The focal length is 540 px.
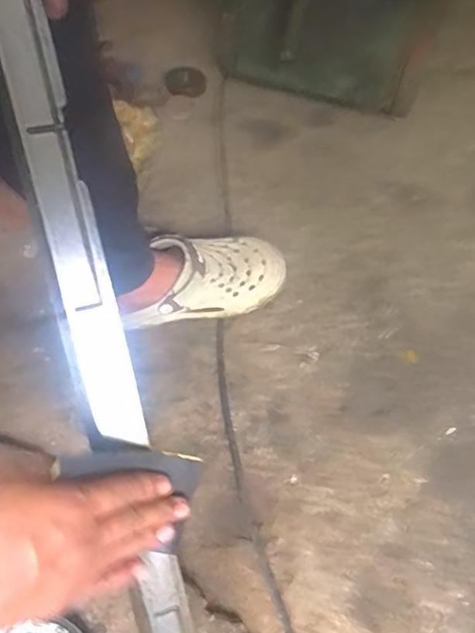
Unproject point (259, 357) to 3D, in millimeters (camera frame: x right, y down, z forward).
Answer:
(29, 58, 721)

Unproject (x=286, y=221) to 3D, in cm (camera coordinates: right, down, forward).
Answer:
(7.6, -14.5, 90.0)

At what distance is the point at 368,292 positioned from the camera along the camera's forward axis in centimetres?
81.1

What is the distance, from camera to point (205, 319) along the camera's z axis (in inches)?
29.25

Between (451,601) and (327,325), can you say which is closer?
(451,601)

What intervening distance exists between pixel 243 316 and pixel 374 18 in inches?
18.80

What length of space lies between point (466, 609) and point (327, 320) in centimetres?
39.2

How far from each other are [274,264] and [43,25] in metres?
0.457

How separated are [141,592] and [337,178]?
771 mm

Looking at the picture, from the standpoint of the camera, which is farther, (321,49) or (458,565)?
(321,49)

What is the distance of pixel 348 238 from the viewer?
0.885m

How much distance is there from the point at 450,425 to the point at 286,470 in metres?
0.222

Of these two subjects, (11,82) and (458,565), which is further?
(458,565)

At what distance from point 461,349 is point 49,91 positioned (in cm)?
63.4

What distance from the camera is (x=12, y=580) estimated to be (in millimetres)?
248

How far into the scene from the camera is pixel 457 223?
916mm

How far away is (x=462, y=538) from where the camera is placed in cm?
59.8

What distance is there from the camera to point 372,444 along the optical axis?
0.659m

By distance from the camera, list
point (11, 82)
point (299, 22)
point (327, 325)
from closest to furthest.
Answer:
point (11, 82), point (327, 325), point (299, 22)

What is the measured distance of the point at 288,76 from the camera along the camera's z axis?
1.010 meters

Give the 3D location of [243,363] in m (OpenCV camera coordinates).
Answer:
(0.007, 0.066, 0.712)

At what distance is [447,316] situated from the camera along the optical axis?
31.06 inches

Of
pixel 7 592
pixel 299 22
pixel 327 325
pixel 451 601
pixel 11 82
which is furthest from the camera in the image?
pixel 299 22
